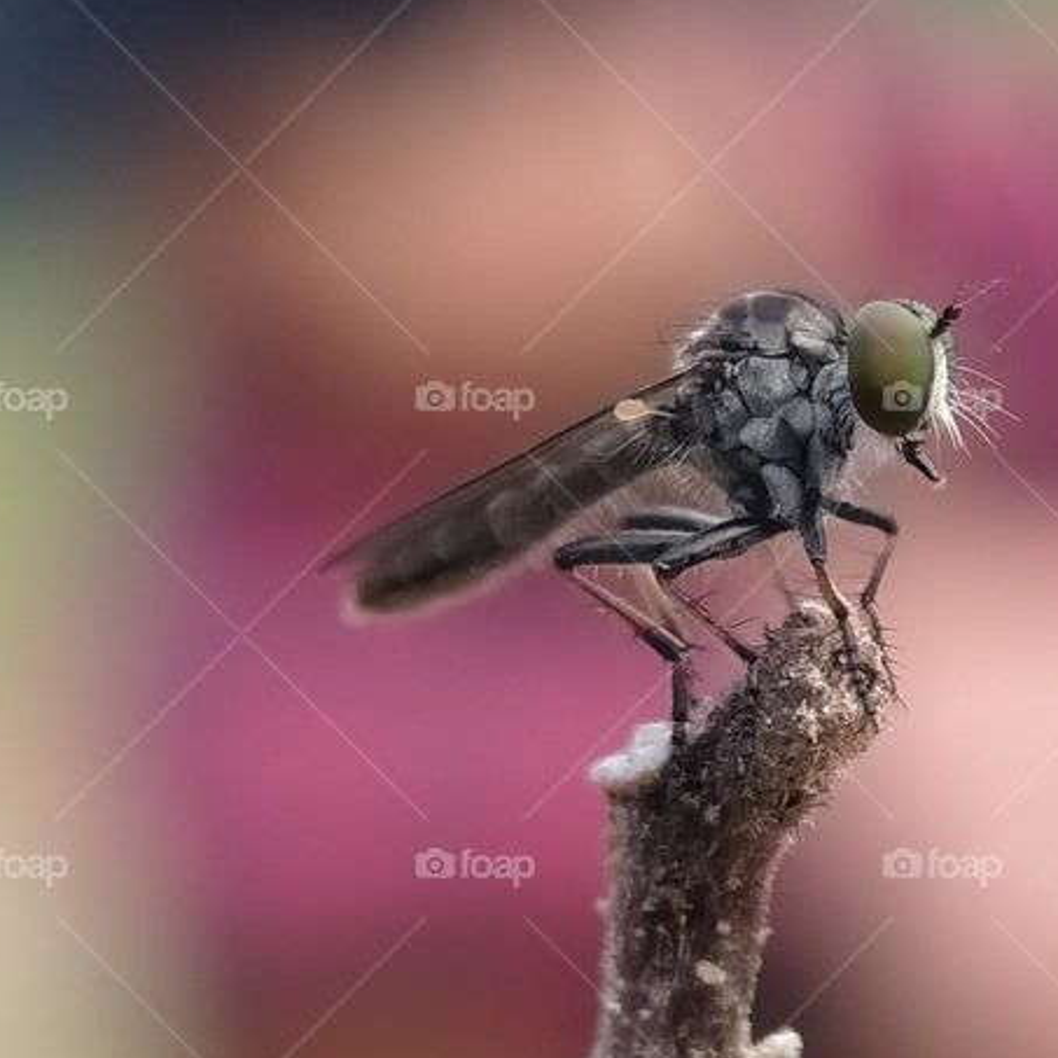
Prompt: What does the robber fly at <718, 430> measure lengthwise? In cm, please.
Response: About 1.2 cm.

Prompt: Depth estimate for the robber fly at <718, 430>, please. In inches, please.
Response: About 1.9 in.

